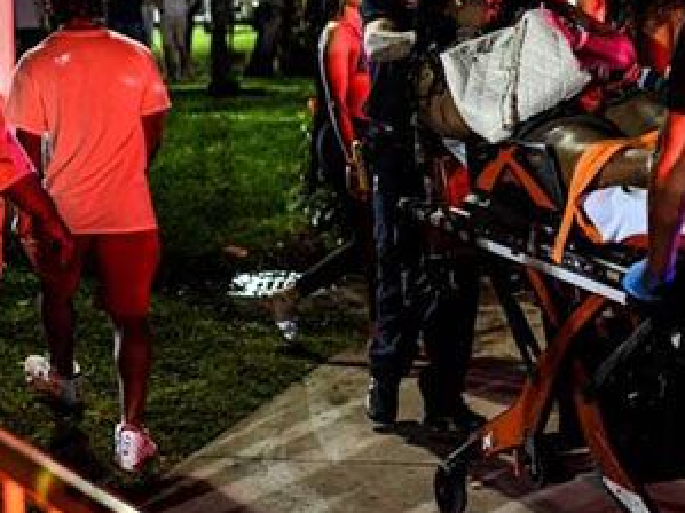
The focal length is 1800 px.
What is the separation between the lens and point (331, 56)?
8373 millimetres

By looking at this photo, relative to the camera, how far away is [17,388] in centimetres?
827

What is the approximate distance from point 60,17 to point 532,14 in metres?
2.10

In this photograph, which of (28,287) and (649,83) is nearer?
(649,83)

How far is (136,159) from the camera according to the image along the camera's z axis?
688cm

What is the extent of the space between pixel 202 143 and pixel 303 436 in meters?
12.3

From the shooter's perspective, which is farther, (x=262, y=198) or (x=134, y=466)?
(x=262, y=198)

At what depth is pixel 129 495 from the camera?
21.8ft

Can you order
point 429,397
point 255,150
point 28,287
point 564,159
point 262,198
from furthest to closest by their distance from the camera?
point 255,150 > point 262,198 > point 28,287 > point 429,397 > point 564,159

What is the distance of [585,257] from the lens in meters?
5.09

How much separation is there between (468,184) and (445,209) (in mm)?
118

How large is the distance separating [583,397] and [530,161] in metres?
0.76

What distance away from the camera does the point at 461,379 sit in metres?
7.33

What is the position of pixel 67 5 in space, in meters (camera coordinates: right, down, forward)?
(-1.01, -0.93, 6.79)

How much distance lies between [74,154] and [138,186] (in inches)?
10.8

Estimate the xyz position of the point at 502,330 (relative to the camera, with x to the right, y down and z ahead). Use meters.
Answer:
(0.86, 0.40, 9.62)

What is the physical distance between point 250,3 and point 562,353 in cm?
4345

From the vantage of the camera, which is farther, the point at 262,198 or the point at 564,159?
the point at 262,198

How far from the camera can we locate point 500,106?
5504 mm

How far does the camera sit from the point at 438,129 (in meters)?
6.04

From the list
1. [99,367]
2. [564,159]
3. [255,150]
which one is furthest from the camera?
[255,150]

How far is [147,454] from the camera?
6898mm

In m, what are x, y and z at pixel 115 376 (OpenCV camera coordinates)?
(-1.06, 0.56, 8.61)
